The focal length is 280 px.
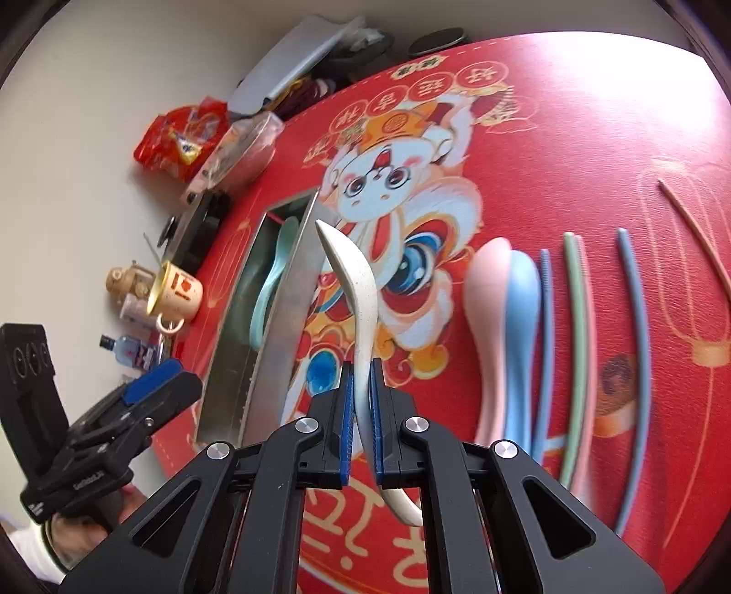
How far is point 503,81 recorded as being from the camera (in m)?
0.21

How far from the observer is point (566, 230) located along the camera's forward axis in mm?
141

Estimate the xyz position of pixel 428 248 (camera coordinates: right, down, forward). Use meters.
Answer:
(0.050, -0.041, 0.202)

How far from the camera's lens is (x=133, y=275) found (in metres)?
0.54

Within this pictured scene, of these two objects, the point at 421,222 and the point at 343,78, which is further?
the point at 343,78

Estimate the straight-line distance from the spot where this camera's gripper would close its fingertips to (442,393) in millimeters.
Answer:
59

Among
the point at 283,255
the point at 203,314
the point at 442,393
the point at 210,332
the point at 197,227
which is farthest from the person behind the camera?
the point at 197,227

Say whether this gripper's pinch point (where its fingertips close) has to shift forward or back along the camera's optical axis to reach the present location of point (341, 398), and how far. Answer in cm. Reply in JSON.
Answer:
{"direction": "back", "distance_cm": 3.8}

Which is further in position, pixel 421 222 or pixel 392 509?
pixel 421 222

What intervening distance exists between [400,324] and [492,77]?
31.1 cm

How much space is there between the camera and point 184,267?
49.5 cm

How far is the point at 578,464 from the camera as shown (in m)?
0.09

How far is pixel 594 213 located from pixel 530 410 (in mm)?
132

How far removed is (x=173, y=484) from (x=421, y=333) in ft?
0.53

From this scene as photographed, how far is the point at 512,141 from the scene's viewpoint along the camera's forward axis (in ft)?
0.61

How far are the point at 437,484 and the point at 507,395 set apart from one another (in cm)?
9.5

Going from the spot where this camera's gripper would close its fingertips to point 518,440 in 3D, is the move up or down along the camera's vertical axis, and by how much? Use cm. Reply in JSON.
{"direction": "down", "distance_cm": 3.4}

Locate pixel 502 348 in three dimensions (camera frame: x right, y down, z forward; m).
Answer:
(0.073, 0.023, 0.131)

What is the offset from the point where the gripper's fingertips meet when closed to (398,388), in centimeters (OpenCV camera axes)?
(2.3, 1.8, 4.8)

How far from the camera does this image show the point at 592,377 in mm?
104

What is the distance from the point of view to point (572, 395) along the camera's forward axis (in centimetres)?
11.0

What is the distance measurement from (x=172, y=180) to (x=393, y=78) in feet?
2.21

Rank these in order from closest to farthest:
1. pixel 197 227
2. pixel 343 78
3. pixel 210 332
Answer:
pixel 210 332 < pixel 197 227 < pixel 343 78

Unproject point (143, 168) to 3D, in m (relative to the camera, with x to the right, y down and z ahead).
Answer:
(-0.622, -0.388, 0.560)

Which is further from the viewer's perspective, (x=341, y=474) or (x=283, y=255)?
(x=283, y=255)

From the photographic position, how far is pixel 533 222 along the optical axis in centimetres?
15.8

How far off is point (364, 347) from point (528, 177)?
0.579 ft
